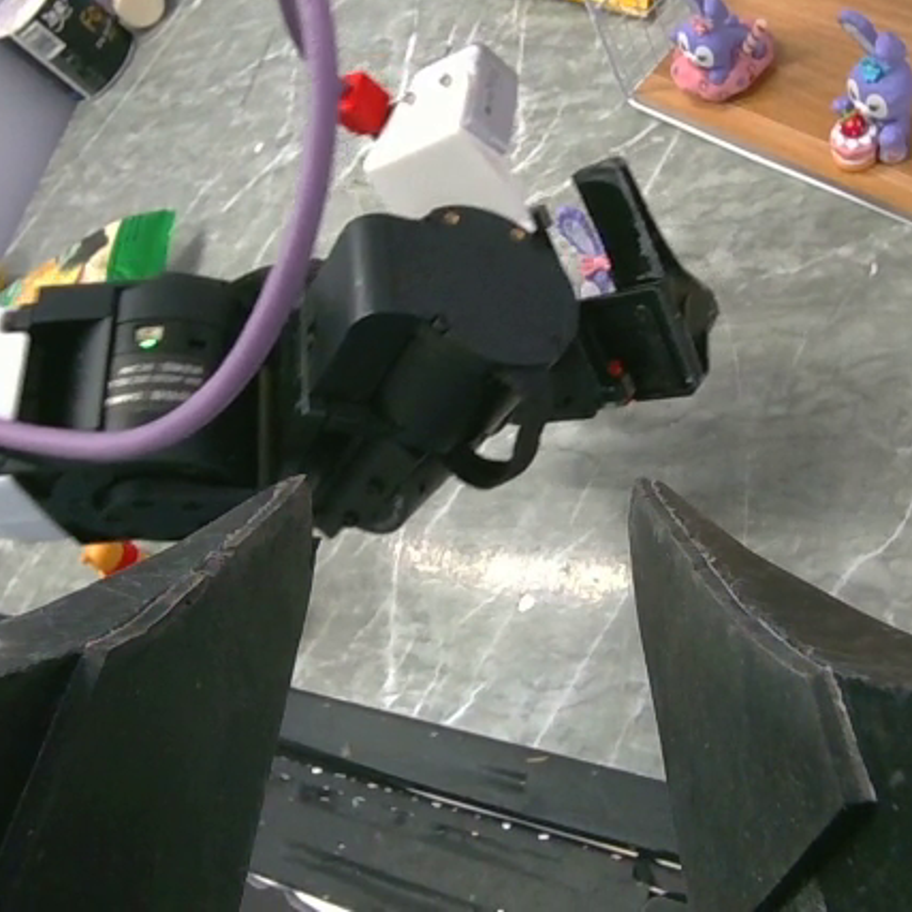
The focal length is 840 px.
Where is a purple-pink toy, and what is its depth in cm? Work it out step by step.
Position in the image: (722, 56)
Endpoints: (681, 89), (727, 9)
Apparent span = √((727 - 681)² + (89 - 9)²) = 92 px
True span ≈ 5.4 cm
Distance from the camera = focal length · true span / apparent span = 840 · 5.4 / 92 = 49.3 cm
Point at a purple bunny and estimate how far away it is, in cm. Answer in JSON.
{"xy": [883, 84], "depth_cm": 42.7}
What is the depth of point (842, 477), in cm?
41.9
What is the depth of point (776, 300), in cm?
47.5
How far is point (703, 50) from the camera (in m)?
0.50
